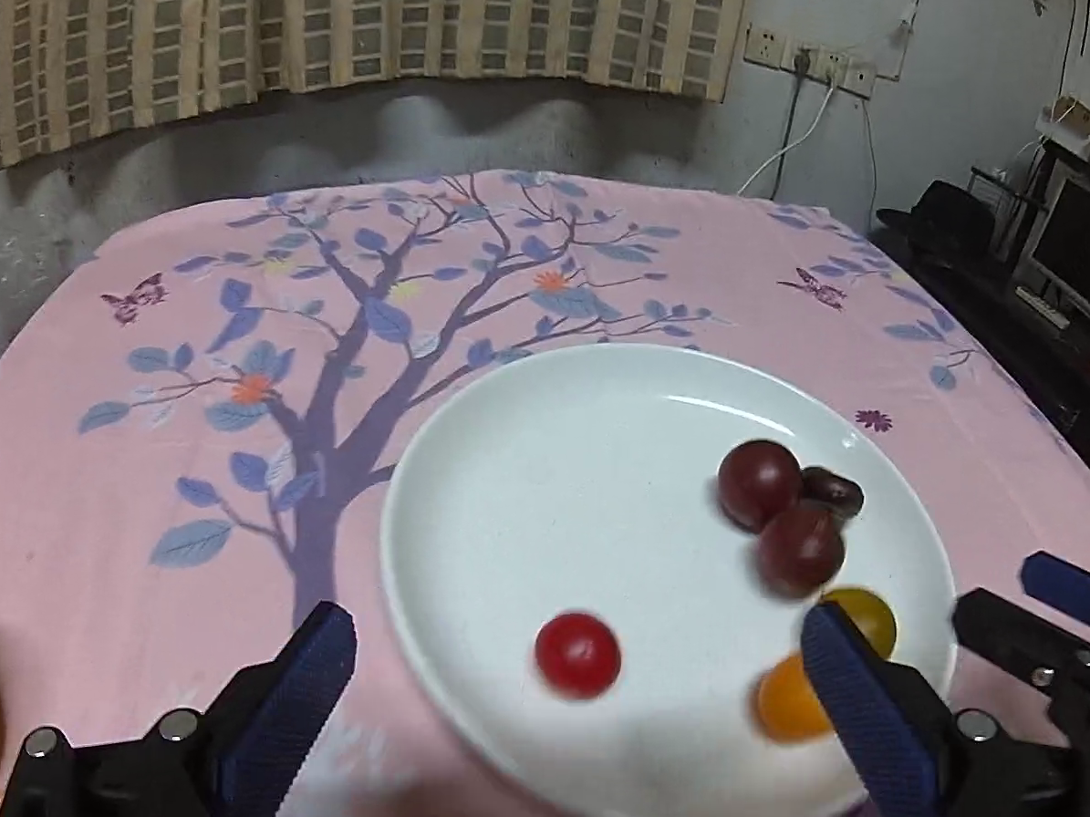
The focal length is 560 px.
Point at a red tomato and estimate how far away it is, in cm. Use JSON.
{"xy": [576, 654], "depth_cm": 18.1}
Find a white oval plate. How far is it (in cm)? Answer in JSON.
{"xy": [562, 485], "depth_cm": 26.9}
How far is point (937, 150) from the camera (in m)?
1.038
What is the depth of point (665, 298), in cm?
42.6
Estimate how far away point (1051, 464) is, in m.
0.328
